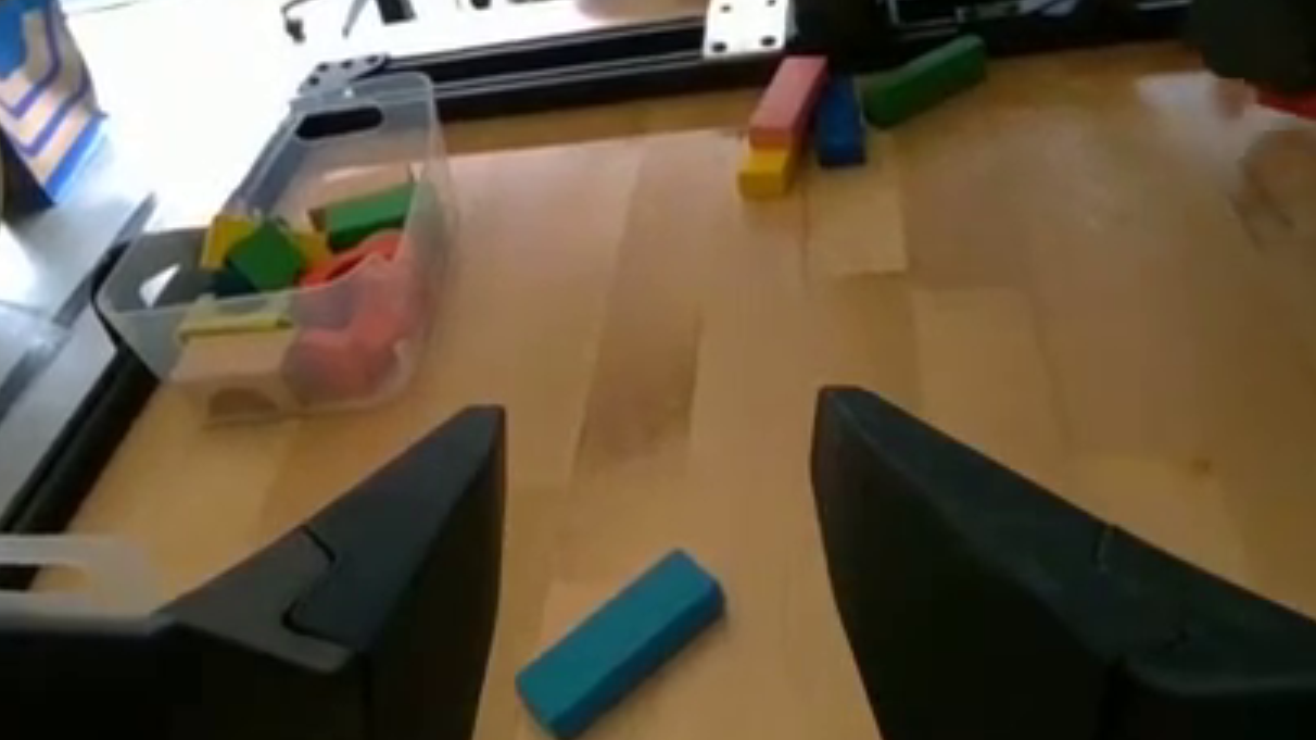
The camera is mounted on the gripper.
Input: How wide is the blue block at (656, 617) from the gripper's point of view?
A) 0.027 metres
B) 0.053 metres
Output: A) 0.027 metres
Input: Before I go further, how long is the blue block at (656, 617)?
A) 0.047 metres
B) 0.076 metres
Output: B) 0.076 metres
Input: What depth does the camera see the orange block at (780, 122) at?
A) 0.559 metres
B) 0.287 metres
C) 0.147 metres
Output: A) 0.559 metres
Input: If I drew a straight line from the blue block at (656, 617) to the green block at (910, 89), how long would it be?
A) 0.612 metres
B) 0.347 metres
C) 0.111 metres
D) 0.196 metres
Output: B) 0.347 metres
